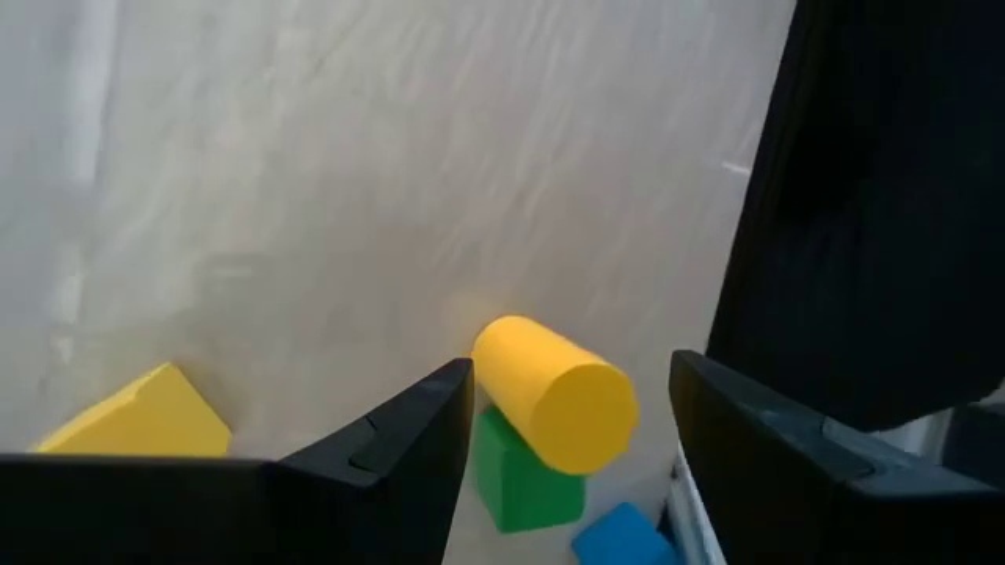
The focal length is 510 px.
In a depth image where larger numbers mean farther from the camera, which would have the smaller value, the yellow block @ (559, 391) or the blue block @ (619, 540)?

The yellow block

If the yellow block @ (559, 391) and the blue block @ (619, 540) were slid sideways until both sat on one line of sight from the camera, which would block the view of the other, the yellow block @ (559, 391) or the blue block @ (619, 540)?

The yellow block

